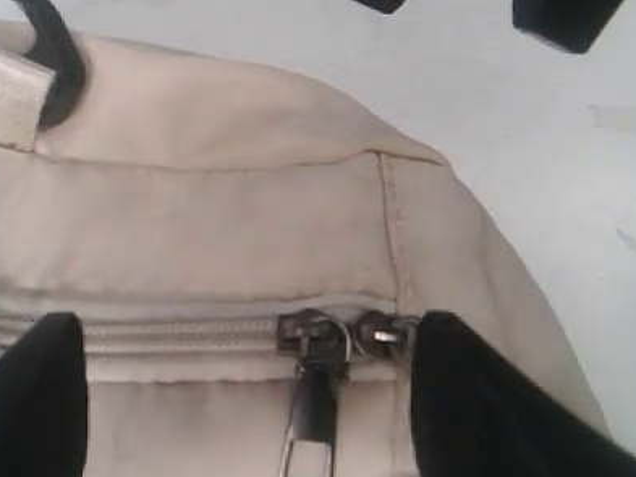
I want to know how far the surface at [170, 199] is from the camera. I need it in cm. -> 17.1 centimeters.
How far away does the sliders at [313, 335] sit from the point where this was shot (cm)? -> 15.6 centimeters.
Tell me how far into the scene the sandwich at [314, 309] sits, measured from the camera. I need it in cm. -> No sandwich in view, so I can't say.
